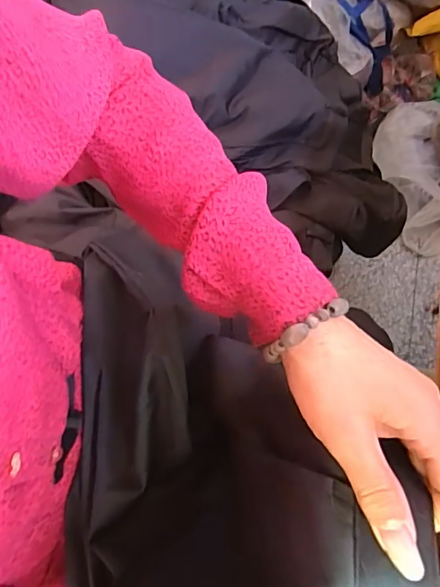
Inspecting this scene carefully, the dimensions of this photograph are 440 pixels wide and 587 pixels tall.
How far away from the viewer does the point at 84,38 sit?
10.33 inches

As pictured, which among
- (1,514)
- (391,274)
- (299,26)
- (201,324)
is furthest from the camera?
(391,274)

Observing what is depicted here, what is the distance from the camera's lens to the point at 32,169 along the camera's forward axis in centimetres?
27.4

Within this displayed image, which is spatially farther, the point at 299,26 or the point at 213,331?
the point at 299,26

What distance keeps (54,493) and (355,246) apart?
0.61 m

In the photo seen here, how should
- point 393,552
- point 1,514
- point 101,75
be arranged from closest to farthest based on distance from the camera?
1. point 393,552
2. point 101,75
3. point 1,514

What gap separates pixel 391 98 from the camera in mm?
1248

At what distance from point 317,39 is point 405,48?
0.56 metres

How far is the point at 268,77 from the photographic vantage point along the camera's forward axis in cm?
73.2

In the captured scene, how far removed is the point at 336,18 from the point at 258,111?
1.885 ft

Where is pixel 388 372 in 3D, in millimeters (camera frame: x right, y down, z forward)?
(88, 40, 243)

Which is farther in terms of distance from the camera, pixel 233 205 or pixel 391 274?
pixel 391 274

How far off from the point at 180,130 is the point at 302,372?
161mm

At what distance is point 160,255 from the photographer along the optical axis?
1.873 ft

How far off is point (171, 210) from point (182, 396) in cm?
19.0

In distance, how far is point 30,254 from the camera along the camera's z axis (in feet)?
1.39

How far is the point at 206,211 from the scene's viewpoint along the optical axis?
0.27m

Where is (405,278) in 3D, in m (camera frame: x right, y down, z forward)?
(0.481, -0.042, 1.166)

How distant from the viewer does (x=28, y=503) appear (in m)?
0.34

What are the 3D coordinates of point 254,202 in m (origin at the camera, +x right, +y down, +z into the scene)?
(0.021, -0.056, 0.272)

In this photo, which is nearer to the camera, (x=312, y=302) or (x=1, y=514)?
(x=312, y=302)

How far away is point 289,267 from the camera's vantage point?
25.6 centimetres

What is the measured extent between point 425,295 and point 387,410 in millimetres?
1000
